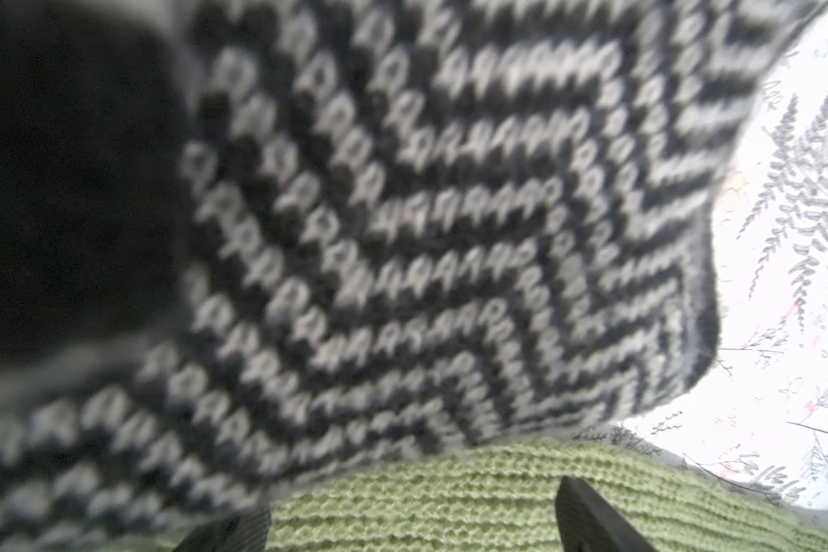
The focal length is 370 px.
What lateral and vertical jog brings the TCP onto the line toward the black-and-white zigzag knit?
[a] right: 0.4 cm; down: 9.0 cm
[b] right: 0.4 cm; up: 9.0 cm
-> b
